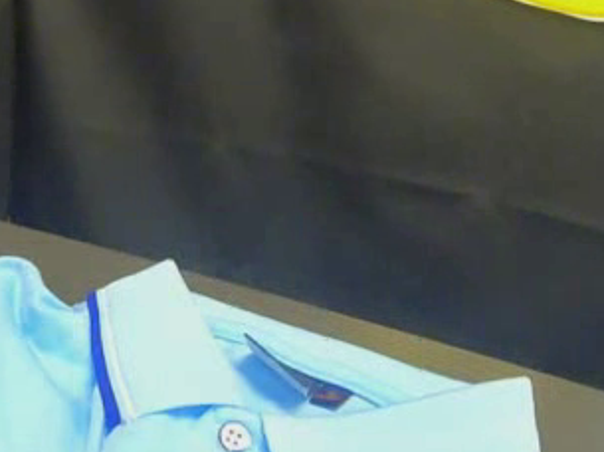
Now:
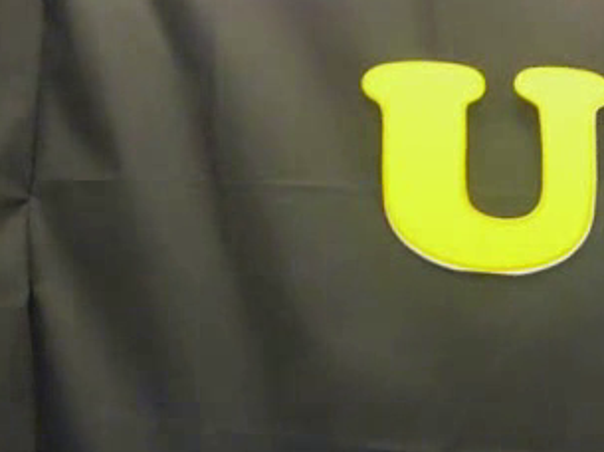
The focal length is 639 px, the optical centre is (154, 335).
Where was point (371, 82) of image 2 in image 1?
out of view
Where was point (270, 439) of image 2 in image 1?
[294, 172]
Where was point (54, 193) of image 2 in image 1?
out of view
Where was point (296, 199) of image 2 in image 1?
out of view
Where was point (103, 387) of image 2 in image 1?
[96, 104]
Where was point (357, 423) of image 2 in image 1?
[400, 158]
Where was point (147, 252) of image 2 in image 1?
out of view
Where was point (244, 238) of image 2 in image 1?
out of view
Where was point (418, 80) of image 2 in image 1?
out of view
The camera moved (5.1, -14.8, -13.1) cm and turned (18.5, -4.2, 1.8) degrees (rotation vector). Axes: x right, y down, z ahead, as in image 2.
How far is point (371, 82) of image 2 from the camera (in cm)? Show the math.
Same point in image 1: out of view, so can't triangulate
Depth ≈ 68.8 cm
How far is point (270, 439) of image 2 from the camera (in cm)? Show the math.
Same point in image 1: (294, 172)
Lens distortion: too large to triangulate
Depth ≈ 83.4 cm
